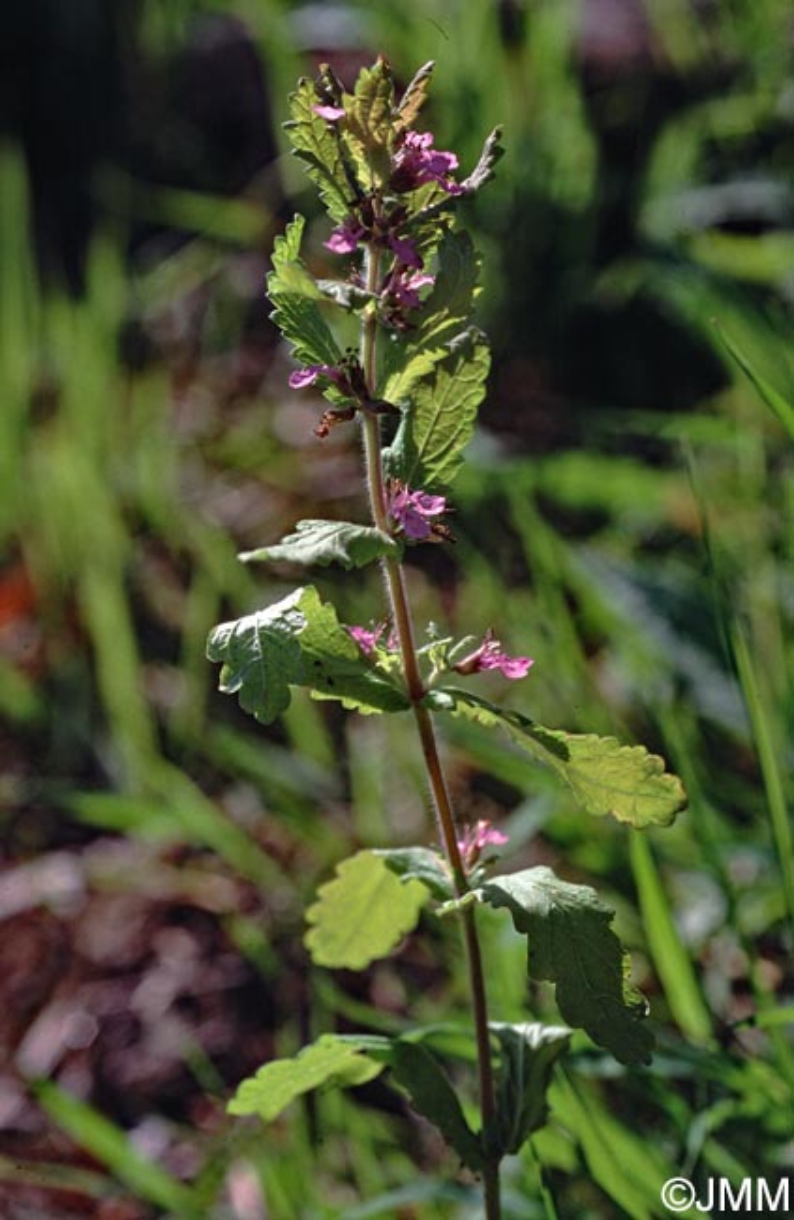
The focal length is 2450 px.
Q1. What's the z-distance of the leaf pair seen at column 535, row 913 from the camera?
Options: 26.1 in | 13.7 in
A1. 13.7 in

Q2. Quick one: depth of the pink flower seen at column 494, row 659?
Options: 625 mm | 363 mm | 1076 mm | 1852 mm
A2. 363 mm

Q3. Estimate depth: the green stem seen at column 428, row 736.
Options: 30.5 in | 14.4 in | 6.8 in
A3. 14.4 in

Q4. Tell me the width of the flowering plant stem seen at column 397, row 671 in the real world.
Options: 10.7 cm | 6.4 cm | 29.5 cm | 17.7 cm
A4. 6.4 cm

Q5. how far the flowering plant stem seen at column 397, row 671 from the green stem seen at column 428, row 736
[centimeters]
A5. 1.4 cm

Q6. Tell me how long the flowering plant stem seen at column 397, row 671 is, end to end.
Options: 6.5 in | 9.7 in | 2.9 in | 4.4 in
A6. 6.5 in

